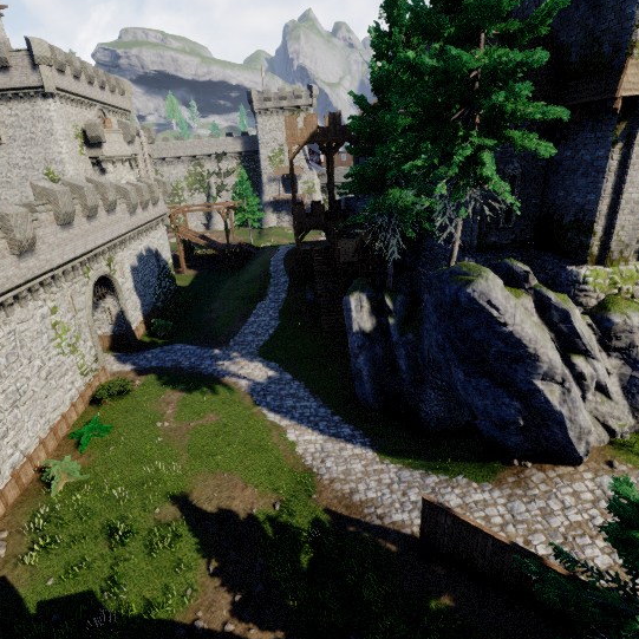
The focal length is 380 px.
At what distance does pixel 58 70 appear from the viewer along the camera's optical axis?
1300 inches

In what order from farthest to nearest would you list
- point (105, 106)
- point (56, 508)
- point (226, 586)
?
point (105, 106) > point (56, 508) > point (226, 586)

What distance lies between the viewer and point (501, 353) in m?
13.0

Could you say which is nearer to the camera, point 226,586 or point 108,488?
point 226,586

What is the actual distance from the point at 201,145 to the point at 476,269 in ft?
217

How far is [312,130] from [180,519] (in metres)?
32.3

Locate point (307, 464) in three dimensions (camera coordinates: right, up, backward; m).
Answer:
(-0.58, -6.45, -17.09)

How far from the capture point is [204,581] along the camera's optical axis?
12492mm

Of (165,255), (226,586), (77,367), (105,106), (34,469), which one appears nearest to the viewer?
(226,586)

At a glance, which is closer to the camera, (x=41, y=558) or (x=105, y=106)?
(x=41, y=558)

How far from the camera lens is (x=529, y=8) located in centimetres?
1619

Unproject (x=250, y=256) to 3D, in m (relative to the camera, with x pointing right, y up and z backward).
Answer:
(-9.08, 8.24, -48.69)

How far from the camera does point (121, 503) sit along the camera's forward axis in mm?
15037

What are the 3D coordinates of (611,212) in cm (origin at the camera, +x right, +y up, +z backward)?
(1037, 387, -1404)

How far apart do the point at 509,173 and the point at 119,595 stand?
2060cm

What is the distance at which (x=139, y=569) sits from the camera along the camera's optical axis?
12824mm

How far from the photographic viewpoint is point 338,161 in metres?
68.9

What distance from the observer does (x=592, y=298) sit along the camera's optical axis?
47.0ft

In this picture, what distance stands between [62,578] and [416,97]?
19.0 metres

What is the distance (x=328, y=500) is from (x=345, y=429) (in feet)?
14.9

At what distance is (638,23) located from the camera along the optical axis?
1191 cm

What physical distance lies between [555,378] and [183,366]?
21443mm
